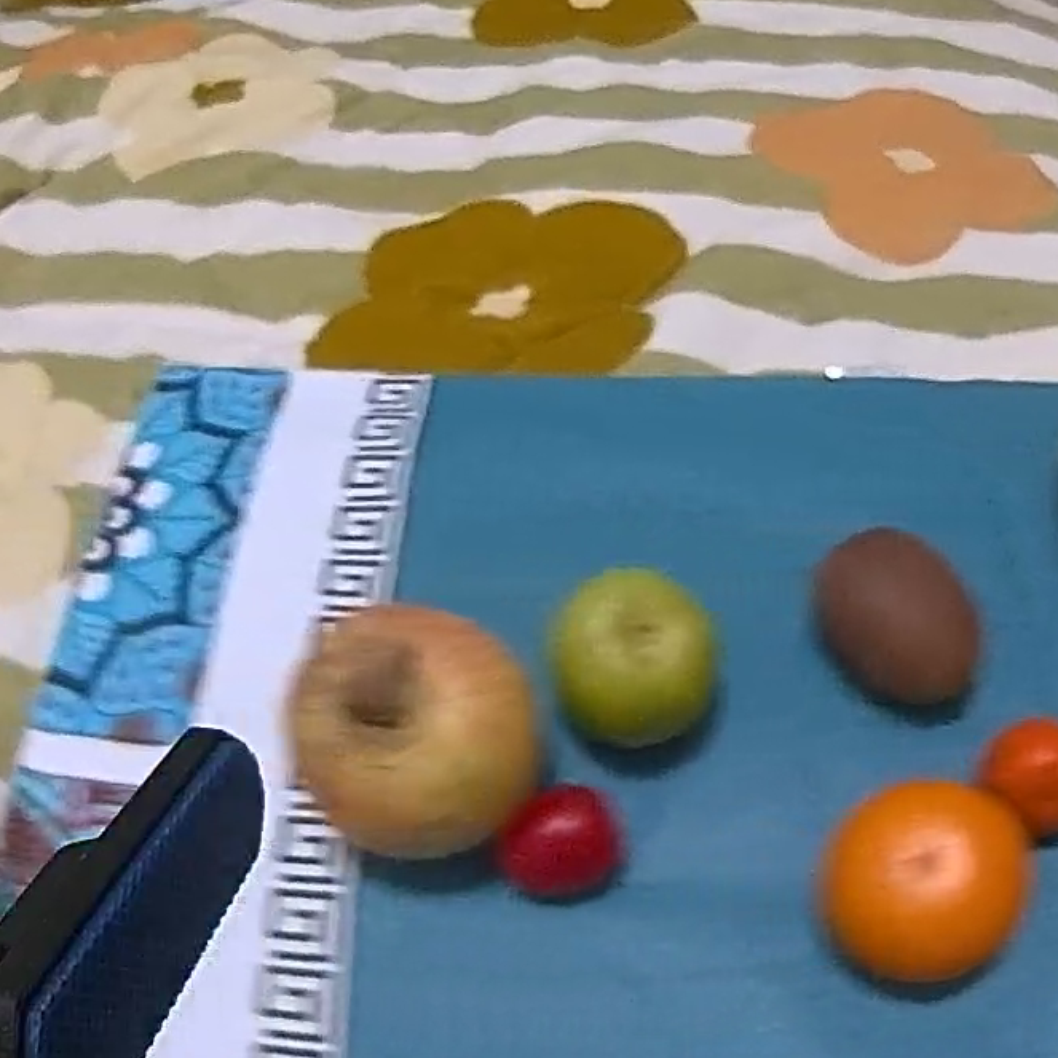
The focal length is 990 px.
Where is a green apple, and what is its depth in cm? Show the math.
Location: (634, 655)
Edges: (633, 568), (633, 750)
Size in pixels = 750 - 568 = 182 px
Actual size: about 5.4 cm
Depth = focal length * actual size / size in pixels = 990 * 5.4 / 182 = 29.4 cm
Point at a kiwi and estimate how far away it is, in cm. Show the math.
Location: (897, 615)
Edges: (849, 537), (946, 707)
Size in pixels = sqrt((946 - 849)^2 + (707 - 537)^2) = 196 px
Actual size: about 6.4 cm
Depth = focal length * actual size / size in pixels = 990 * 6.4 / 196 = 32.3 cm
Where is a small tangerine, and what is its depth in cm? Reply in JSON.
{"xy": [1036, 774], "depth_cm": 26.7}
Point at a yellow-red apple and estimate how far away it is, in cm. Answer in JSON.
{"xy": [414, 731], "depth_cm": 24.2}
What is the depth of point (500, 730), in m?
0.248
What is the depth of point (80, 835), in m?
0.263
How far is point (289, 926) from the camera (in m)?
0.255
